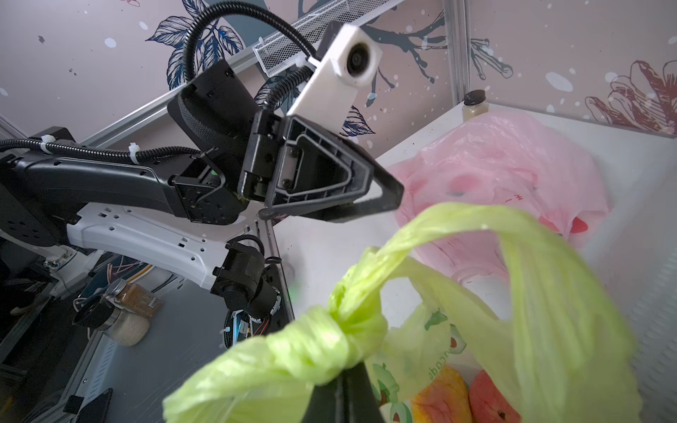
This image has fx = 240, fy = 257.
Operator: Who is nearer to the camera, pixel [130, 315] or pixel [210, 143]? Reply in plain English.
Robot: The closer one is pixel [210, 143].
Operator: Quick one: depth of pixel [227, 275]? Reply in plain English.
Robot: Estimated at 39 cm.
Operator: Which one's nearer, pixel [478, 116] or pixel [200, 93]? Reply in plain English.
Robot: Should be pixel [200, 93].
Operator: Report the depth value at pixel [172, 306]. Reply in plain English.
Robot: Pixel [172, 306] sits about 62 cm away.
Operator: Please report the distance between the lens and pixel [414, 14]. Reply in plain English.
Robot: Looks like 64 cm.
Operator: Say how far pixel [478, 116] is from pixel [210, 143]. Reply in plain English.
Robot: My estimate is 53 cm.
